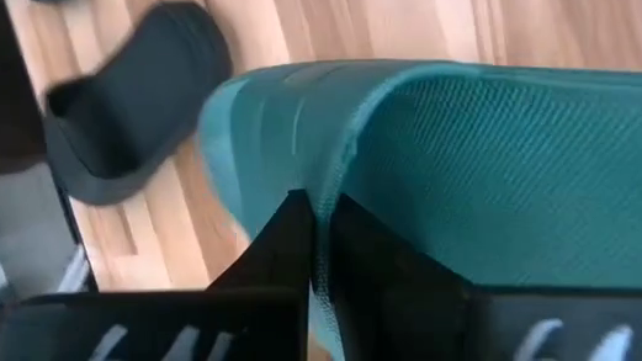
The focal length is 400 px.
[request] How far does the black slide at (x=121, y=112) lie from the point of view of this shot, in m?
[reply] About 0.30 meters from the camera.
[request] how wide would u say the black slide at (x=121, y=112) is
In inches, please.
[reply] Probably around 3 inches.
